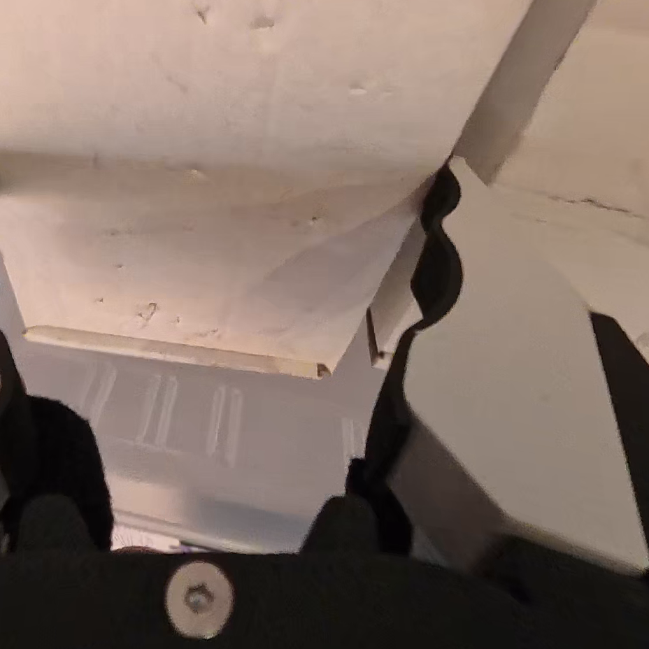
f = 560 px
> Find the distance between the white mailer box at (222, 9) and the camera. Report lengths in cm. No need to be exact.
Approximately 9 centimeters
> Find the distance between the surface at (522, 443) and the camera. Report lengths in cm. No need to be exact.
Approximately 8 centimeters
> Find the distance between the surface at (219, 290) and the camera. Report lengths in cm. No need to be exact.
Approximately 15 centimeters
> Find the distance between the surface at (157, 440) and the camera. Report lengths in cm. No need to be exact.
Approximately 32 centimeters
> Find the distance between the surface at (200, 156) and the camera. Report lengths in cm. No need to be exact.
Approximately 11 centimeters
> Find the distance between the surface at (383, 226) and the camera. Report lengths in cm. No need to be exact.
Approximately 14 centimeters
